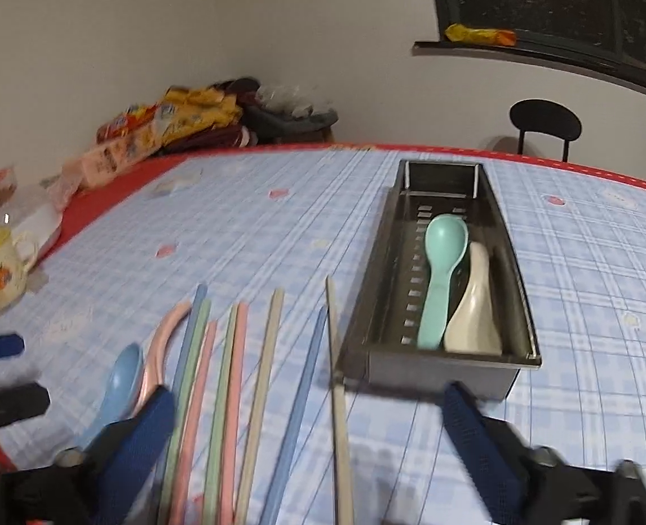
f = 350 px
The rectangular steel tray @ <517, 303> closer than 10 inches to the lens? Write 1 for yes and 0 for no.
1

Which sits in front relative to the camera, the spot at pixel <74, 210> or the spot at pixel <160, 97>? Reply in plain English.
The spot at pixel <74, 210> is nearer the lens.

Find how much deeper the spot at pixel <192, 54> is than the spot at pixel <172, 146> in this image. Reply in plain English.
Approximately 9.2 inches.

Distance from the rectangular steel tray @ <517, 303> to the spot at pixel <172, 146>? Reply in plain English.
Somewhere around 35.4 inches.

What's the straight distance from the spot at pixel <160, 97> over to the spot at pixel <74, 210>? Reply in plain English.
My estimate is 23.4 inches.

